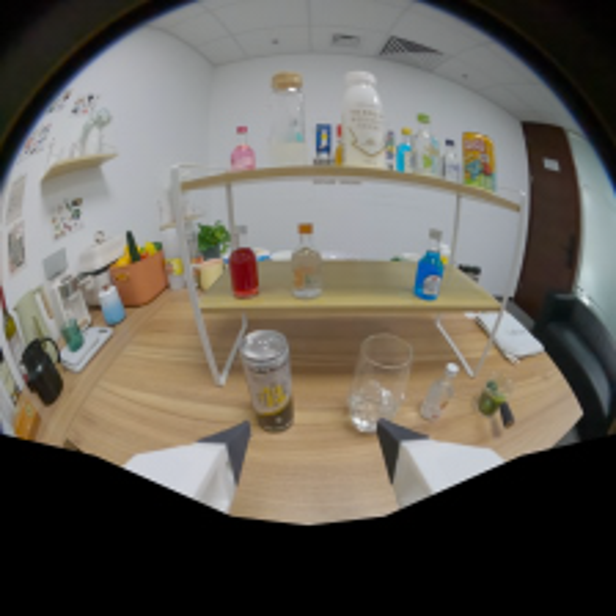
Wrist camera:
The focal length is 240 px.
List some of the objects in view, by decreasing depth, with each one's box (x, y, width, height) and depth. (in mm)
1. orange basket: [110, 250, 58, 55]; 612 mm
2. two-tier wooden shelf rack: [170, 165, 355, 220]; 345 mm
3. small clear glass bottle: [231, 126, 25, 44]; 315 mm
4. red liquid bottle: [228, 226, 30, 74]; 300 mm
5. blue liquid bottle: [396, 126, 16, 47]; 300 mm
6. white bottle: [443, 140, 16, 42]; 296 mm
7. small clear glass bottle: [292, 223, 30, 77]; 295 mm
8. blue liquid bottle: [415, 228, 28, 72]; 292 mm
9. white bottle: [421, 363, 38, 58]; 284 mm
10. clear drinking glass: [346, 333, 66, 99]; 242 mm
11. clear plastic can: [239, 330, 55, 102]; 242 mm
12. yellow snack canister: [462, 132, 36, 60]; 202 mm
13. white bottle: [341, 72, 44, 96]; 201 mm
14. clear bottle with orange cap: [270, 72, 38, 96]; 198 mm

